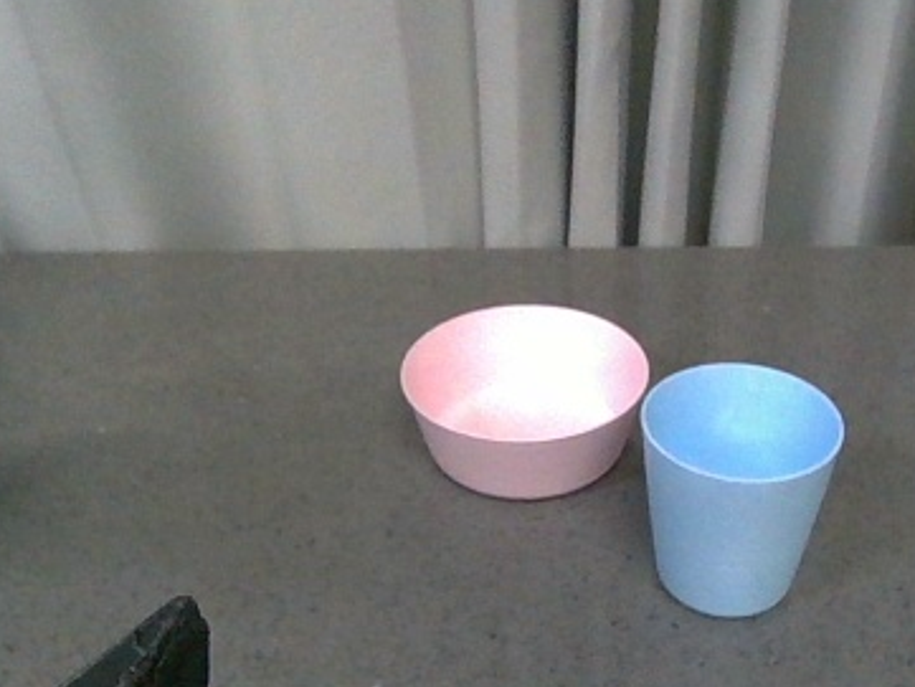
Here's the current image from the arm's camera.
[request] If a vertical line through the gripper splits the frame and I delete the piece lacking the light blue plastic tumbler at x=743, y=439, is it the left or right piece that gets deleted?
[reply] Left
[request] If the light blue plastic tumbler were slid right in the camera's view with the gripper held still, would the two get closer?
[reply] No
